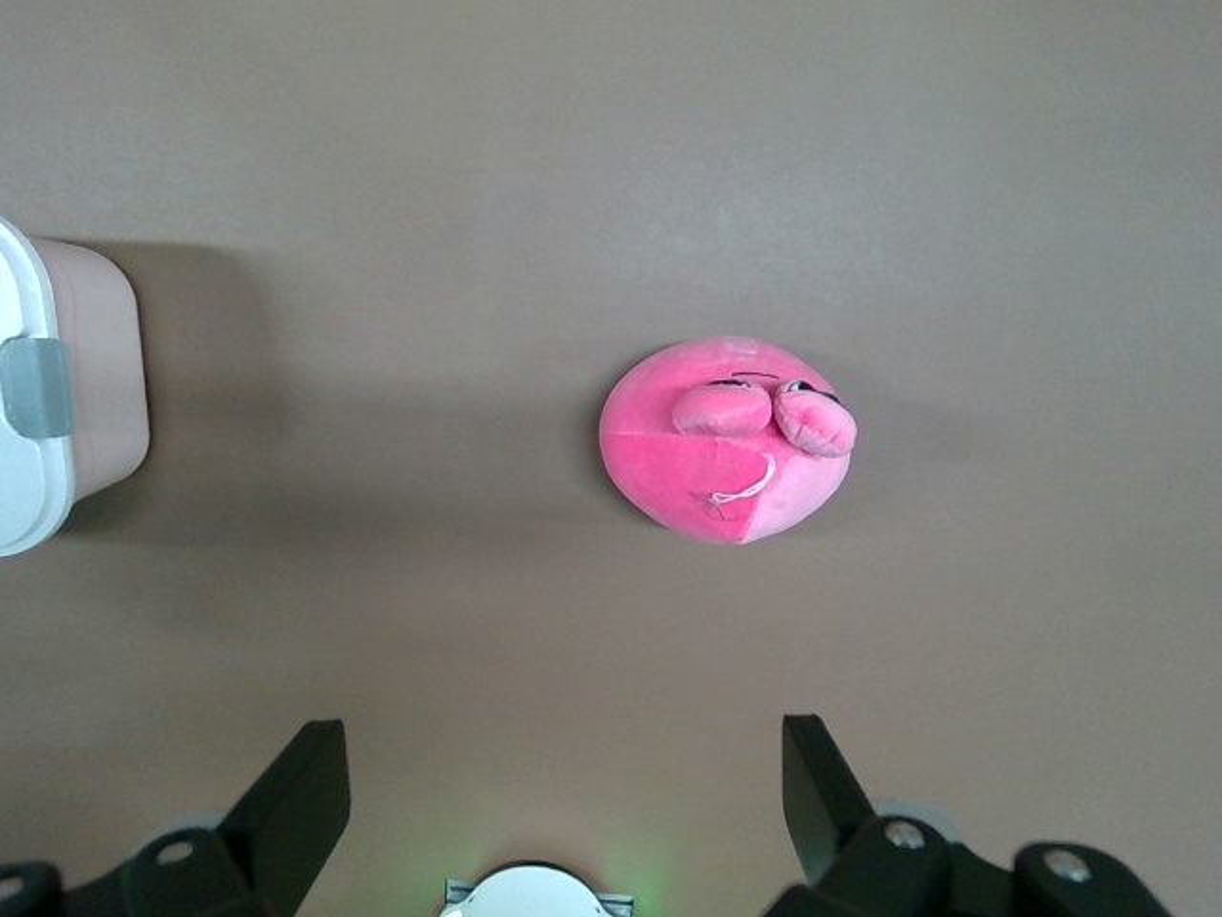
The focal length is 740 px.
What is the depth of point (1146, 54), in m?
0.559
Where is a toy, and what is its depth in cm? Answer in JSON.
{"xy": [726, 438], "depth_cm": 47.7}
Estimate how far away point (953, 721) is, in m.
0.682
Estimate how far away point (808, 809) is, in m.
0.129
